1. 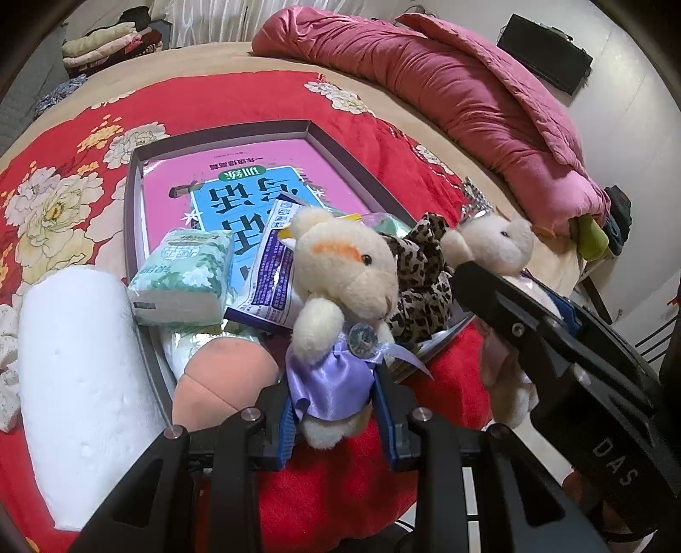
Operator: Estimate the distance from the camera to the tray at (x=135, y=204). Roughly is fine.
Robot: From where the picture was taken, the tray at (x=135, y=204) is about 17 cm away.
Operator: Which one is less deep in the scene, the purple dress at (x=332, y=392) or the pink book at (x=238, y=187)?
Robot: Between the pink book at (x=238, y=187) and the purple dress at (x=332, y=392), the nearer to the camera turns out to be the purple dress.
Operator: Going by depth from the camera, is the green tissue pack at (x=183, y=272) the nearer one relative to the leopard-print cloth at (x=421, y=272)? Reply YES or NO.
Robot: YES
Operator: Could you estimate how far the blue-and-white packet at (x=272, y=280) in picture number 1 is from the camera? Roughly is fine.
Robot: The camera's distance to the blue-and-white packet at (x=272, y=280) in picture number 1 comes out to 15 cm.
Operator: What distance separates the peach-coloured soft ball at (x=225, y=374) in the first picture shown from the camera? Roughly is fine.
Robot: The peach-coloured soft ball at (x=225, y=374) in the first picture shown sits 9 cm from the camera.
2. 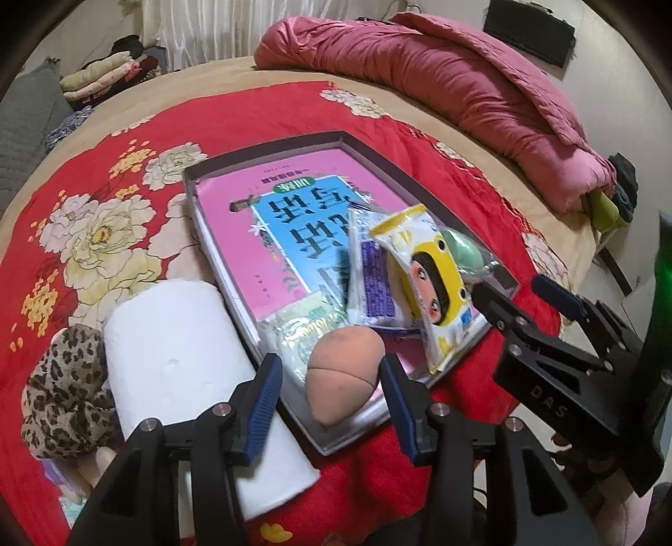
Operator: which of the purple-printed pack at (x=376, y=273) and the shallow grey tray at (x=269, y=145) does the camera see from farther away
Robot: Given the purple-printed pack at (x=376, y=273) and the shallow grey tray at (x=269, y=145), the farther one from the lens is the shallow grey tray.
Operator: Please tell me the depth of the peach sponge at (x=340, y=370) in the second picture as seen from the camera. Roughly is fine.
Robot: Relative to the camera, the peach sponge at (x=340, y=370) in the second picture sits at a depth of 11 cm.
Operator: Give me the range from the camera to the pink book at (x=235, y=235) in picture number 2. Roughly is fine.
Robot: The camera depth at the pink book at (x=235, y=235) in picture number 2 is 22 cm.
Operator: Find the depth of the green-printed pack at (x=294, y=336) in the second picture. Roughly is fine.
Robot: From where the picture was taken, the green-printed pack at (x=294, y=336) in the second picture is about 15 cm away.
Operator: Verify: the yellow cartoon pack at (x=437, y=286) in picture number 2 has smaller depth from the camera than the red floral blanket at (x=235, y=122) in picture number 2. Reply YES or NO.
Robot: YES
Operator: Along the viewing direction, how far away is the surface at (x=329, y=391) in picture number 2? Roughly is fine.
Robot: Seen from the camera, the surface at (x=329, y=391) in picture number 2 lies at a depth of 11 cm.
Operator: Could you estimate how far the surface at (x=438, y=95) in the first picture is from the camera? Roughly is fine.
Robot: The surface at (x=438, y=95) in the first picture has a depth from the camera of 47 cm.
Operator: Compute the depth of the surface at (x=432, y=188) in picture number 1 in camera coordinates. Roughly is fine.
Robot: In camera coordinates, the surface at (x=432, y=188) in picture number 1 has a depth of 32 cm.
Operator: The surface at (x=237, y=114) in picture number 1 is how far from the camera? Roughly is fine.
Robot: From the lens, the surface at (x=237, y=114) in picture number 1 is about 32 cm away.
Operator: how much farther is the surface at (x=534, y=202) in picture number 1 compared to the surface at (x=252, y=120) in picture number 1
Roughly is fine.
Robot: From the camera, the surface at (x=534, y=202) in picture number 1 is more distant than the surface at (x=252, y=120) in picture number 1 by 6 cm.
